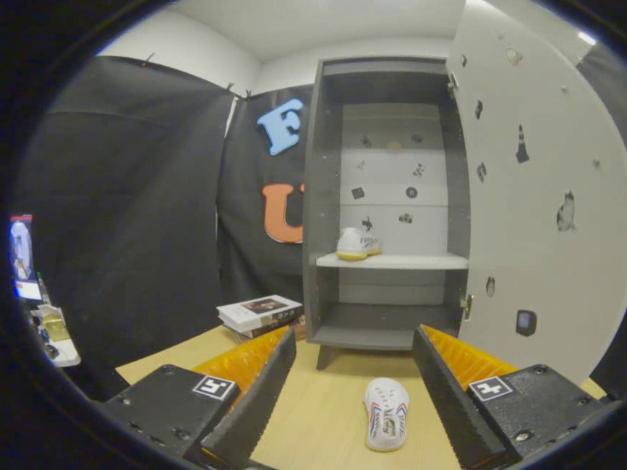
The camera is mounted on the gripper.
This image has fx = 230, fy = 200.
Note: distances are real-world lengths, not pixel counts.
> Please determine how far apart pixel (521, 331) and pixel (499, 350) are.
Around 0.071m.
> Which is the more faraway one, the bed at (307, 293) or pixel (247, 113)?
I don't see any bed in this image.
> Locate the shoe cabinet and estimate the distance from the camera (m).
(321, 214), 0.568m
